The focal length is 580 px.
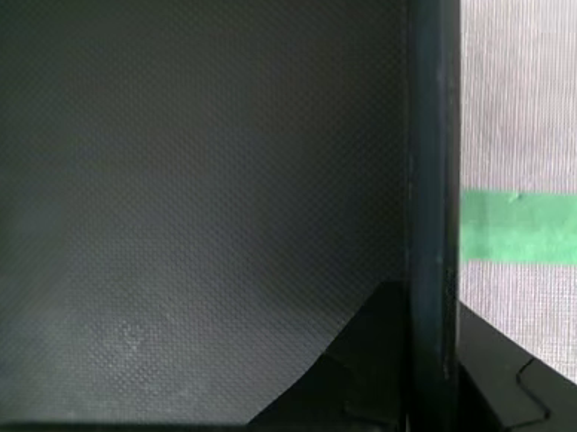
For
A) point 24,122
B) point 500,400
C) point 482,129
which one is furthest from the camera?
point 24,122

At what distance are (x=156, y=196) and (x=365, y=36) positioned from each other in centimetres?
7.1

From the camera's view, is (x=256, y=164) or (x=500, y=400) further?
(x=256, y=164)

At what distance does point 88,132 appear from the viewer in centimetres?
16.7

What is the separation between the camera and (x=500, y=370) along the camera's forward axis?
6.8 centimetres

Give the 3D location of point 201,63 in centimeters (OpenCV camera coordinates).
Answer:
(-2.2, -4.0, 15.5)

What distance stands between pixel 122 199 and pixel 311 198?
0.05 m

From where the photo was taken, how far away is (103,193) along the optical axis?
0.17 metres

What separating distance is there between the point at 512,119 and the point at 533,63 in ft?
0.05

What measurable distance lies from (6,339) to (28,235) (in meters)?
0.03

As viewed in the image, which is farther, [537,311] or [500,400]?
[537,311]

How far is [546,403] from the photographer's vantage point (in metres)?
0.06

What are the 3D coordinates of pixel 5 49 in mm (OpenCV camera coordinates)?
(-79, -47, 172)

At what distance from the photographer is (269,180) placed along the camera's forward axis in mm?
153

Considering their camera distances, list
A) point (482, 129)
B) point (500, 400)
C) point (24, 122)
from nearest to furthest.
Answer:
point (500, 400) → point (482, 129) → point (24, 122)

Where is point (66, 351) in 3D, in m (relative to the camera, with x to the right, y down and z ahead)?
(-0.064, 0.039, 0.179)

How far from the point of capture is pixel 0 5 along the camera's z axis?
0.17 meters

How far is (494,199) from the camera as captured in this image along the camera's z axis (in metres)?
0.15

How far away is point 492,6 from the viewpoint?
142mm

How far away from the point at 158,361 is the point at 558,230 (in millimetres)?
116

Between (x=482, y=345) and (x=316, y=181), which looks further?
(x=316, y=181)

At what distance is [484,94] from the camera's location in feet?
0.47
